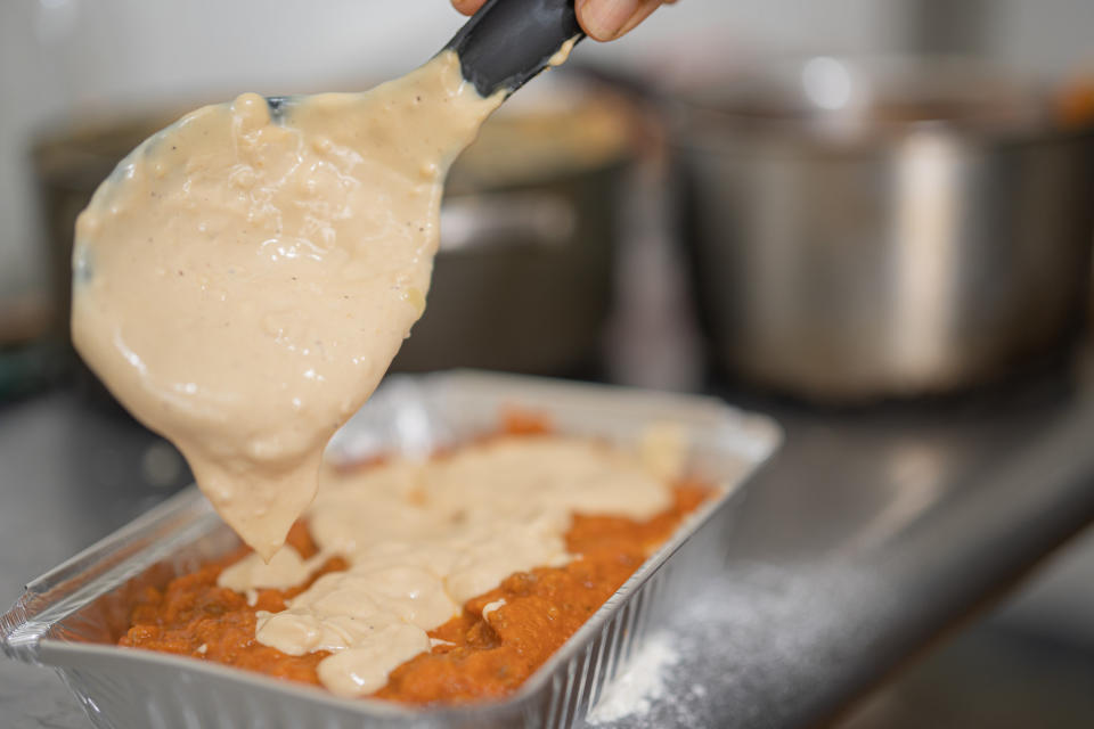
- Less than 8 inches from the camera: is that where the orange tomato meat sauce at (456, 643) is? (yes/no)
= No.
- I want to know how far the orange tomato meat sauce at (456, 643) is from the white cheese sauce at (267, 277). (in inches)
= 4.7
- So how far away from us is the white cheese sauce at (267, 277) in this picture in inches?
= 18.5
